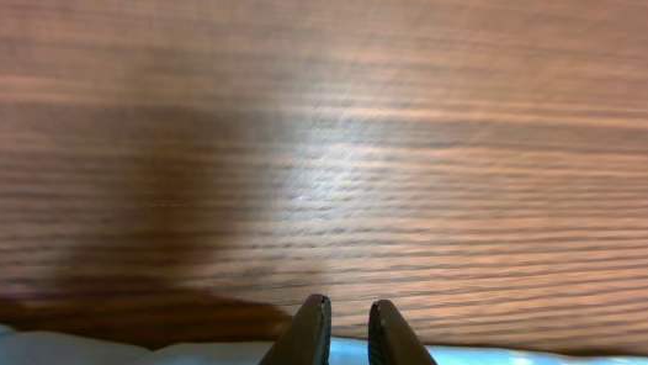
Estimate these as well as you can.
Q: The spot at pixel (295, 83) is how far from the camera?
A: ~131mm
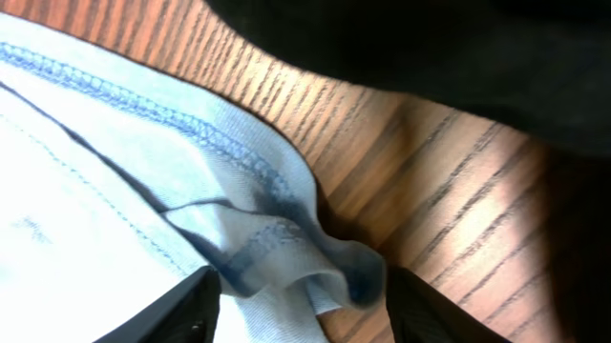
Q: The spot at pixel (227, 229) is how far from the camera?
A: ~91mm
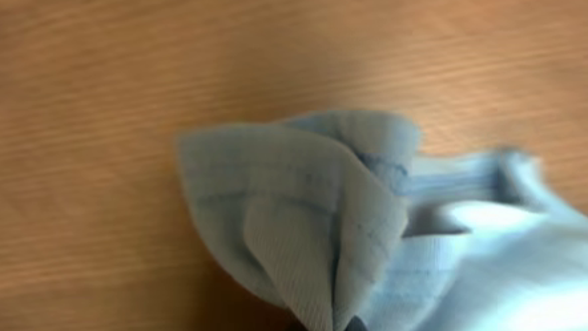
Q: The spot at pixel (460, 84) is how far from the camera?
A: ~172mm
